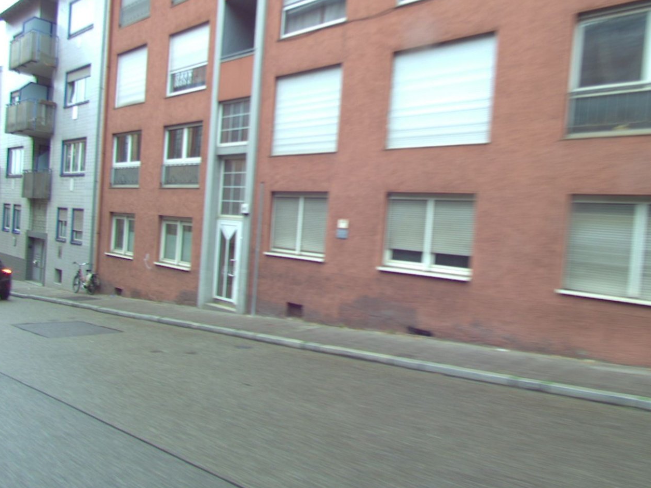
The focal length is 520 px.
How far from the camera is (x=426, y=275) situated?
9.51m

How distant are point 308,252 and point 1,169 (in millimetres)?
22939

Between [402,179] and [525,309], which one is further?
[402,179]

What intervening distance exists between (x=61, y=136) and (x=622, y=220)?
21363 millimetres

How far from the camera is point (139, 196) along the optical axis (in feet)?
56.2

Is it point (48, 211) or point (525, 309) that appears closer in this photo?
point (525, 309)

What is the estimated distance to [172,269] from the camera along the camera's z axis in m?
15.6

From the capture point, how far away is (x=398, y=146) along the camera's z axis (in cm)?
1011

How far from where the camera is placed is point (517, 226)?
8.32 metres

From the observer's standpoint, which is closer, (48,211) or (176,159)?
(176,159)

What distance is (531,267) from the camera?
8166mm

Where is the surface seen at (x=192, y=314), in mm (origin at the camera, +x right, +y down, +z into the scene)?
(-3397, 1763, 13393)

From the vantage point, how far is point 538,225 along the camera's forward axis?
26.5 ft

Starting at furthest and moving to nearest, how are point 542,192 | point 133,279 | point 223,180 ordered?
point 133,279 > point 223,180 > point 542,192

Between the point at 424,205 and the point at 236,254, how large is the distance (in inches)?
231

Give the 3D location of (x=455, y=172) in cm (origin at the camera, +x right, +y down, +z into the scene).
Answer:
(232, -124, 916)

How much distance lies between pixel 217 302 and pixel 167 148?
5.31 meters

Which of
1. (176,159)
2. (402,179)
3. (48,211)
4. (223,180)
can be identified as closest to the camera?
(402,179)

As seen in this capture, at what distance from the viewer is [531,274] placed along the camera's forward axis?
8.15 meters

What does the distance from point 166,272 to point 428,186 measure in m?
9.37

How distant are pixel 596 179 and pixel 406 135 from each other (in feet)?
12.0

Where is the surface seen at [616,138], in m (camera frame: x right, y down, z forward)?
(4.22, -1.49, 7.36)

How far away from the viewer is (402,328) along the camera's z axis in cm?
981
